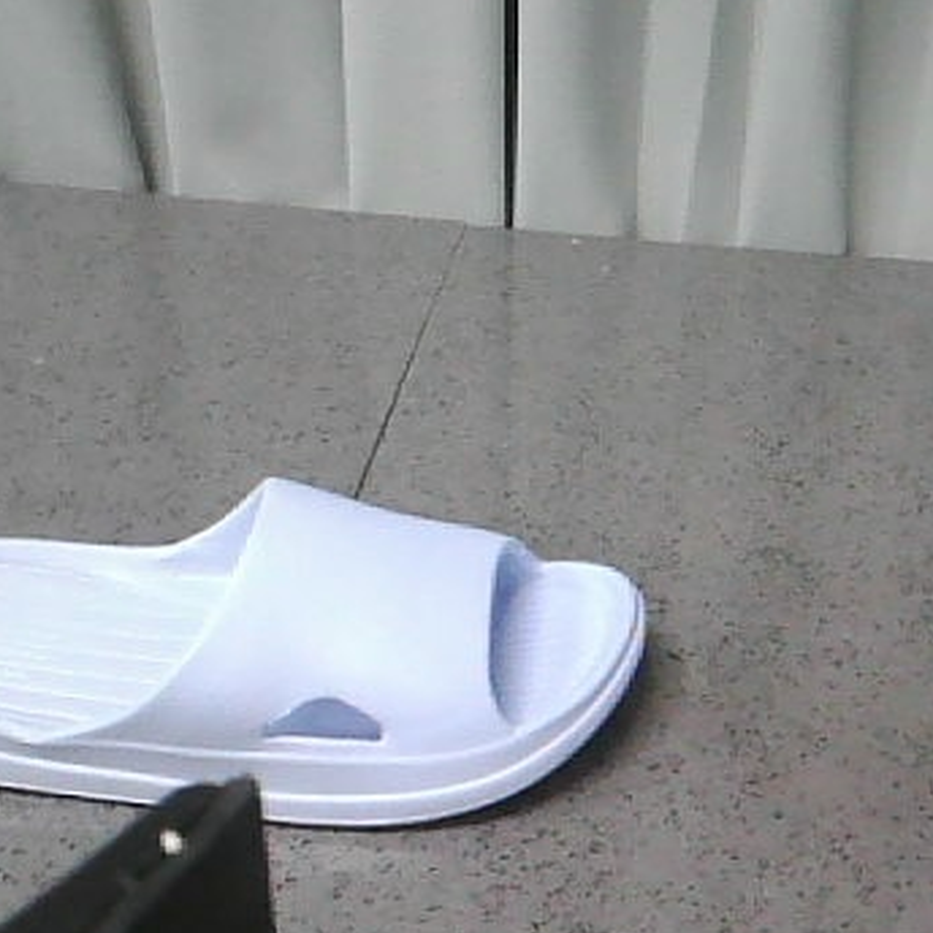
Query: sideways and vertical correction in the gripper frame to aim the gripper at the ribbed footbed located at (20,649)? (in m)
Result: You'd move 0.183 m left and 0.107 m down.
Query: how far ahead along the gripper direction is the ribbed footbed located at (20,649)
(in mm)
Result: About 253 mm.
